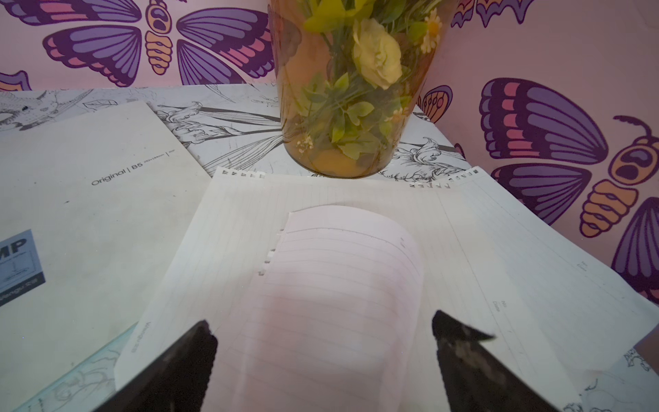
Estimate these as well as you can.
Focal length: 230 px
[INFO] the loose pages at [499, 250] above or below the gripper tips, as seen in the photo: Above.
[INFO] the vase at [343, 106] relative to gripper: 1.5 cm right, 6.8 cm up, 15.4 cm forward.
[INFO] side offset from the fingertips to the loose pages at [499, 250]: 16.2 cm right.
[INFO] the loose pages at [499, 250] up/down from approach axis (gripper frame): 4.5 cm down.
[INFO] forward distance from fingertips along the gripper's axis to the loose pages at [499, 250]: 11.3 cm.
